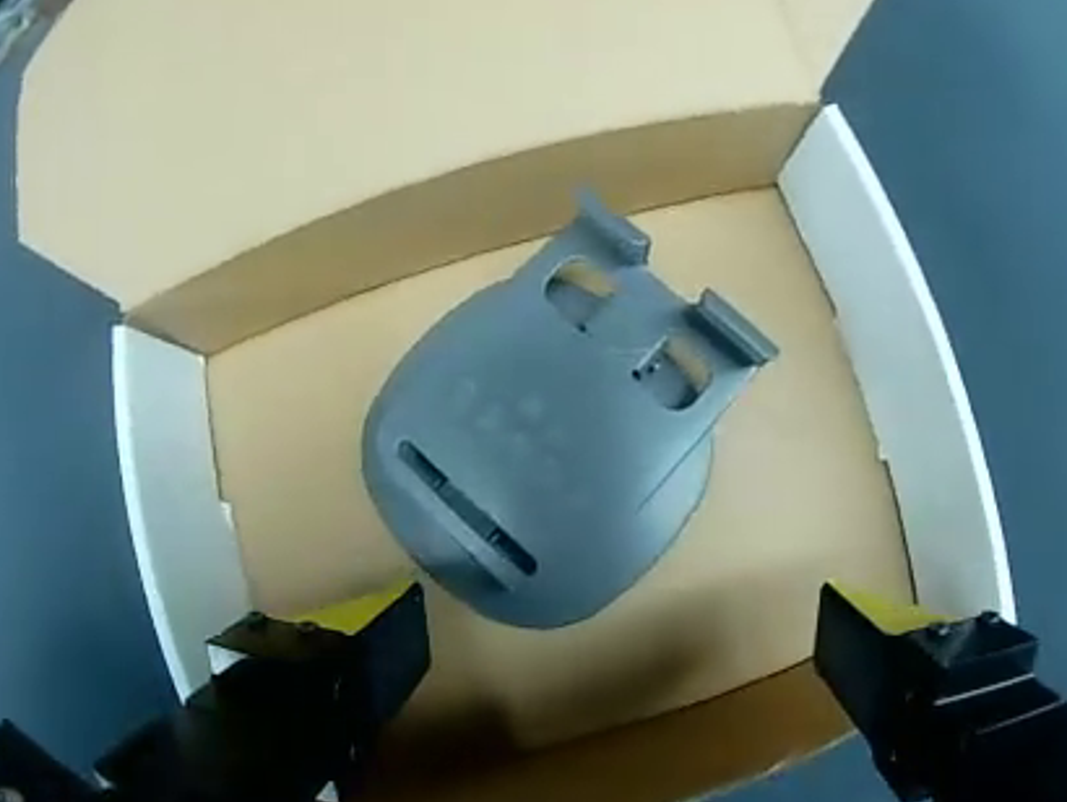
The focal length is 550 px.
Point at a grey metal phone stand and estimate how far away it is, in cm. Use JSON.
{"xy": [547, 449], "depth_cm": 14.4}
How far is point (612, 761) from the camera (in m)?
0.122
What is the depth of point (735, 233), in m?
0.164
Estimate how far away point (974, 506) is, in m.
0.120
